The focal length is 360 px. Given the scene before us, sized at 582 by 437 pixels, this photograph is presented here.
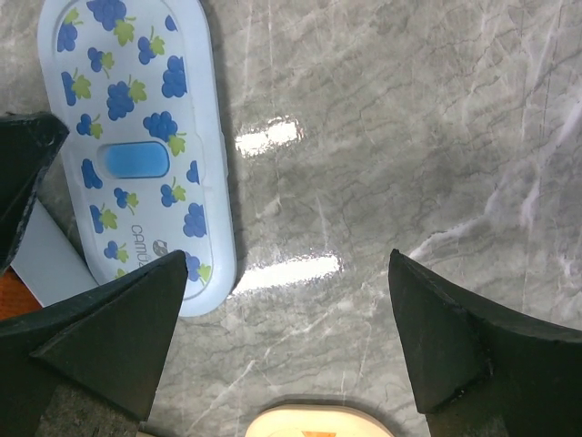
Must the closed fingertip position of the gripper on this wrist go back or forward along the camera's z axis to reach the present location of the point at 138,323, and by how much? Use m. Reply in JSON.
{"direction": "back", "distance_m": 0.043}

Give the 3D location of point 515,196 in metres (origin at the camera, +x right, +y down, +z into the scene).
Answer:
(0.099, -0.009, 0.161)

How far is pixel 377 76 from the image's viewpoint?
0.533 ft

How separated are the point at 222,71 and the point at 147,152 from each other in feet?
0.192

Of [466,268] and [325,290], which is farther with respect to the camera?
[325,290]

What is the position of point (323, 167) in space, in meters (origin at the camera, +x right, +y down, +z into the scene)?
(0.013, -0.024, 0.180)

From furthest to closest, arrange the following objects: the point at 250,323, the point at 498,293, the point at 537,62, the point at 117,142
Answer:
the point at 250,323 > the point at 117,142 > the point at 498,293 > the point at 537,62

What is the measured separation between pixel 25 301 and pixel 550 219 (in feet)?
0.940

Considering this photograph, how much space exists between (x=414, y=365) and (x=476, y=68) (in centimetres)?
12.3

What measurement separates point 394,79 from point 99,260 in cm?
19.7

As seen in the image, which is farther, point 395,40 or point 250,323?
point 250,323

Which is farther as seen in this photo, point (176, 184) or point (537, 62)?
point (176, 184)

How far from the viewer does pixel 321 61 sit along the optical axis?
0.547 feet

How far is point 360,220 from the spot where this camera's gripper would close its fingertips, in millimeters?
52

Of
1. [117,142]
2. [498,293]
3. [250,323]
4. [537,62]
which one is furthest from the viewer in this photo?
[250,323]

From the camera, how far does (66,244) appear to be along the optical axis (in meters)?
0.223

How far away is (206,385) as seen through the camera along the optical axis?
237 mm

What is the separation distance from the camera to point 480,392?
7.3 cm

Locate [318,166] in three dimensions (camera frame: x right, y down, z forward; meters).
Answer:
(0.011, -0.025, 0.180)

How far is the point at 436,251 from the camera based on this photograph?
0.176 metres

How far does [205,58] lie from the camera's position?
0.170 meters

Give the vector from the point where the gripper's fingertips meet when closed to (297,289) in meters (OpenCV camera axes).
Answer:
(0.005, 0.022, 0.052)

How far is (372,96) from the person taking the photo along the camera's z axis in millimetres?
165

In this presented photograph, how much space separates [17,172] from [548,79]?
0.229 meters

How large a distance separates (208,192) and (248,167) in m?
0.025

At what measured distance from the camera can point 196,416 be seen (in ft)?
0.812

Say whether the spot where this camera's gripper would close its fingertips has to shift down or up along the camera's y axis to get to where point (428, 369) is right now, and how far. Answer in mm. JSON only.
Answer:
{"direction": "down", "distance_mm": 26}
